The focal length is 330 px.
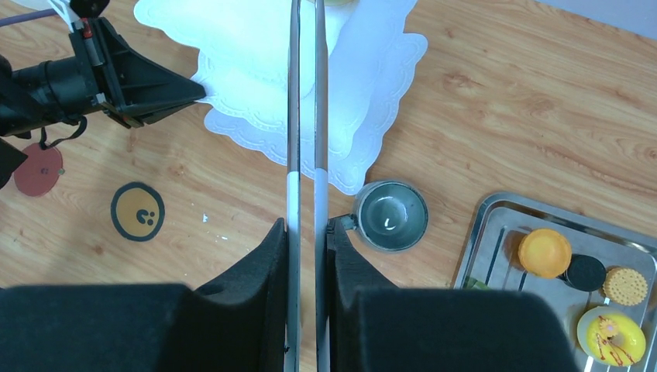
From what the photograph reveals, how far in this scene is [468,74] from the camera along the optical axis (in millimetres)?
475

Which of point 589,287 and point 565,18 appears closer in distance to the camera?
point 589,287

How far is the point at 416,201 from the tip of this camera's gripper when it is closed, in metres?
0.274

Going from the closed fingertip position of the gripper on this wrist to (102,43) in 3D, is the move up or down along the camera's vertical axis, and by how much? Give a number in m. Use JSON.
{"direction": "up", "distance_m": 0.158}

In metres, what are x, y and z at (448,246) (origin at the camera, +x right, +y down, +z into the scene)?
(0.169, 0.086, 0.458)

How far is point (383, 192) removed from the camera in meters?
0.443

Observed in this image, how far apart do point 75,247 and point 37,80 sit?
291mm

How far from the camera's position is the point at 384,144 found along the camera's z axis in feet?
1.565

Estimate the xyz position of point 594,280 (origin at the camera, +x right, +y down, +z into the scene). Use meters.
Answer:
(0.347, 0.124, 0.424)

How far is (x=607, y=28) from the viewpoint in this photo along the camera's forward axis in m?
0.463

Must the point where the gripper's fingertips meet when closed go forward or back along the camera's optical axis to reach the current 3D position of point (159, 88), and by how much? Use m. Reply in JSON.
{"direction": "forward", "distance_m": 0.201}

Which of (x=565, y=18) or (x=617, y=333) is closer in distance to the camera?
(x=617, y=333)

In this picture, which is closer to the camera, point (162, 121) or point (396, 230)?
point (396, 230)

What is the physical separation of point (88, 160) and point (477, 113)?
0.589m

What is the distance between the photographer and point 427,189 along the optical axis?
46.6cm

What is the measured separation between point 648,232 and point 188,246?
63.2cm

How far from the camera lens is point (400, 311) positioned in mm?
33

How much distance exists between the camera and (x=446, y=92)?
18.73 inches

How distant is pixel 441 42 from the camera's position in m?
0.482

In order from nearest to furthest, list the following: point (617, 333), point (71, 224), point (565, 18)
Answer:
point (617, 333)
point (565, 18)
point (71, 224)

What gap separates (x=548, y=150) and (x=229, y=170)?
45.3 cm

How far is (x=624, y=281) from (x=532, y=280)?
0.106 metres

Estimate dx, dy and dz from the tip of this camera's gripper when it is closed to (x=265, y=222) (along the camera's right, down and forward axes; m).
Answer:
(-0.081, 0.035, 0.333)

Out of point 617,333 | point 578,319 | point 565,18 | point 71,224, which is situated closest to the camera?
point 617,333

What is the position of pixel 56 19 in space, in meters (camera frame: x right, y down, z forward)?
(-0.440, -0.268, 0.539)

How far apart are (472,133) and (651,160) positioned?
236 mm

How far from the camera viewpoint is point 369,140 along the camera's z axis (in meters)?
0.462
